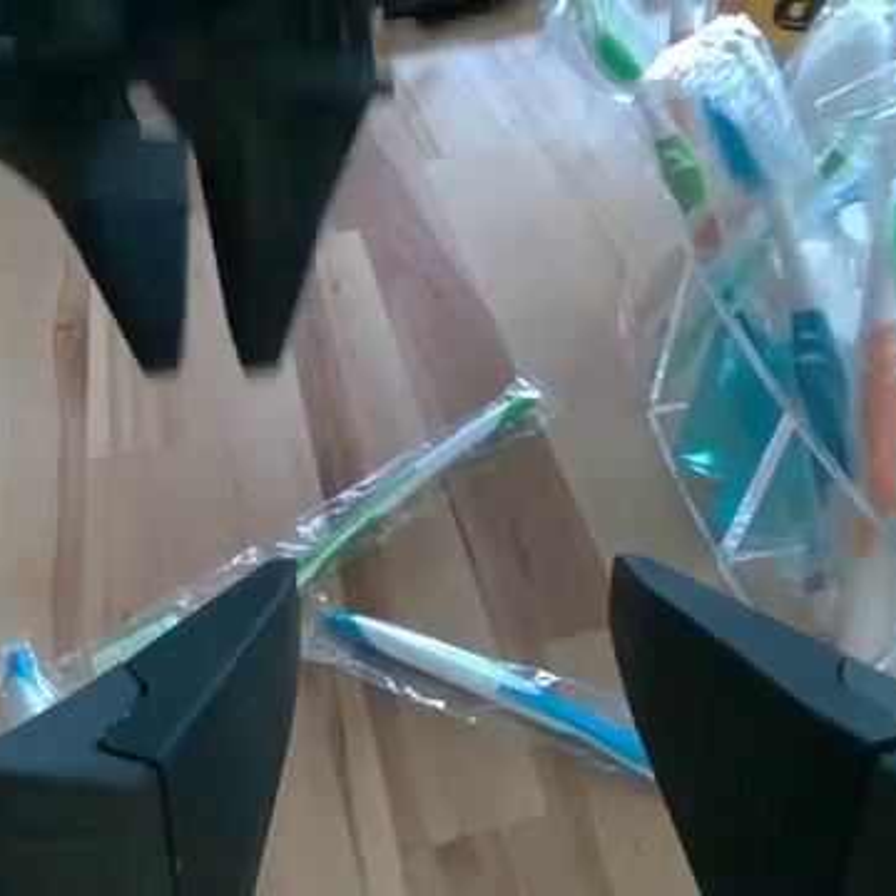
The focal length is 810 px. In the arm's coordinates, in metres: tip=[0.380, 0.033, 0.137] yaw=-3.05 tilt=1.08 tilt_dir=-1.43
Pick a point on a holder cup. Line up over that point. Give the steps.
Holder cup: at (874, 474)
Spot straight below the gripper: (486, 869)
Error right in the picture ≈ 0.098 m
Error up in the picture ≈ 0.062 m
Picture right, in the arm's axes = (cos(yaw), sin(yaw)) = (cos(-3.05), sin(-3.05)) = (-0.996, -0.091)
Picture up, in the arm's axes = (-sin(yaw), cos(yaw)) = (0.091, -0.996)
Move = error right × picture right + error up × picture up = 0.098 × (-0.996, -0.091) + 0.062 × (0.091, -0.996) = (-0.092, -0.071) m
New position = tip + move = (0.380, 0.033) + (-0.092, -0.071) = (0.288, -0.038) m
Distance to move = √((-0.092)² + (-0.071)²) = 0.116 m
Lined up to begin with (within 0.02 m)? 0.116 ≥ 0.02, so no
